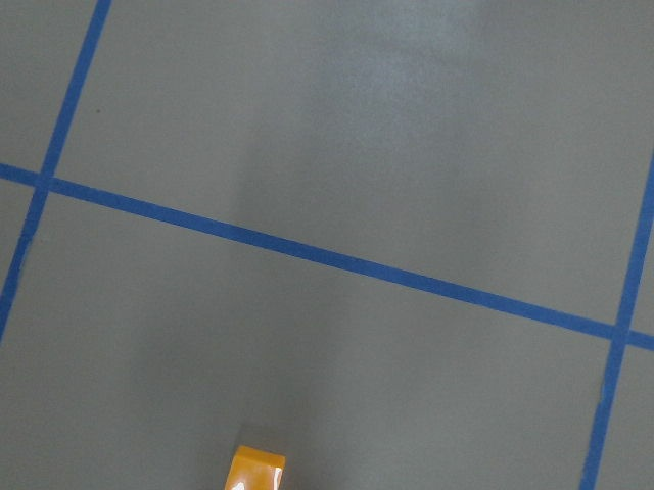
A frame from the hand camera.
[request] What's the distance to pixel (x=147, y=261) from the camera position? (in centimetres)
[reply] 32.0 centimetres or so.
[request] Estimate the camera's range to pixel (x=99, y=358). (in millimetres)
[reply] Around 315 millimetres.
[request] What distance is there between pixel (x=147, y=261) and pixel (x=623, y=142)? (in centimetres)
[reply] ~33.7 centimetres
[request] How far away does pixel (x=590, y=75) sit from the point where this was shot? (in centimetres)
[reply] The depth is 33.0 centimetres.
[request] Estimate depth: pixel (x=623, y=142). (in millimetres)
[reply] Estimated at 326 millimetres.
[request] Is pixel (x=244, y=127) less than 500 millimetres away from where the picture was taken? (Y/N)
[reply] Y
